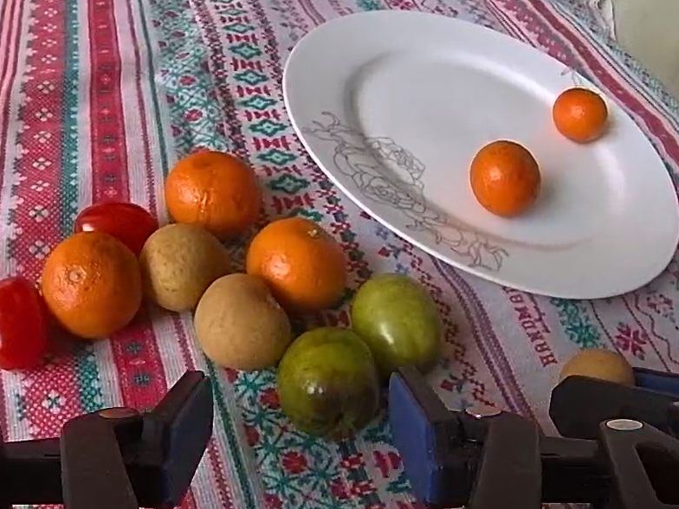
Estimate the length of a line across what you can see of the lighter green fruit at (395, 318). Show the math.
True size: about 3.3 cm
Endpoints: (367, 281), (432, 366)
Apparent size = sqrt((432 - 367)^2 + (366 - 281)^2) = 107 px
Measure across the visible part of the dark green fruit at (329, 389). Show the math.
True size: about 3.1 cm
Endpoints: (326, 327), (332, 439)
Apparent size = sqrt((332 - 326)^2 + (439 - 327)^2) = 112 px
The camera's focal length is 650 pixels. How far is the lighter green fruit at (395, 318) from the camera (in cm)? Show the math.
Depth = focal length * true size / apparent size = 650 * 3.3 / 107 = 20.0 cm
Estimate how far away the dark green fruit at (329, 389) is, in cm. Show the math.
Depth = focal length * true size / apparent size = 650 * 3.1 / 112 = 18.0 cm
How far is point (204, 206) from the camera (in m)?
0.207
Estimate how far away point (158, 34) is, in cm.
30.0
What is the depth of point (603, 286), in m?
0.231
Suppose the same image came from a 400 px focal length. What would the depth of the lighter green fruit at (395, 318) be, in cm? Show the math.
Depth = focal length * true size / apparent size = 400 * 3.3 / 107 = 12.3 cm
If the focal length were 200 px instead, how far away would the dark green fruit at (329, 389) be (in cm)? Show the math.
Depth = focal length * true size / apparent size = 200 * 3.1 / 112 = 5.5 cm
